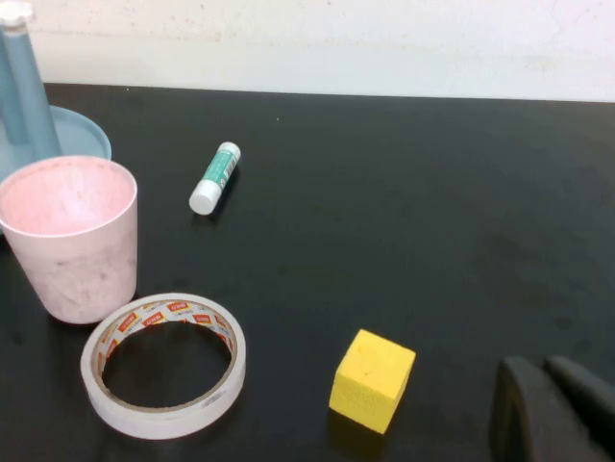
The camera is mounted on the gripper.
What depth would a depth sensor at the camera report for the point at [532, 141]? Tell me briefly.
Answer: It's 55.5 centimeters away.
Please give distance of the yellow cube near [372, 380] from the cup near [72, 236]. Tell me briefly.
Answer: roughly 17.6 centimeters
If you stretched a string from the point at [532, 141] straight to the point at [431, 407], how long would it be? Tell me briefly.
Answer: That's roughly 32.4 centimeters.
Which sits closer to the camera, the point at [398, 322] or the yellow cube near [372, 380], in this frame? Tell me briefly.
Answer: The yellow cube near [372, 380] sits closer.
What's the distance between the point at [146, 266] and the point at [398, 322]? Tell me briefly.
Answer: Roughly 17.7 centimeters.
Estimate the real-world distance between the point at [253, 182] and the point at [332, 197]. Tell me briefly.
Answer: I get 6.7 centimeters.
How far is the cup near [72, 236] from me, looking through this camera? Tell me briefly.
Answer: The depth is 31.1 centimeters.
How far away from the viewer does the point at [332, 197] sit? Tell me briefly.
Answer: That's 47.4 centimeters.
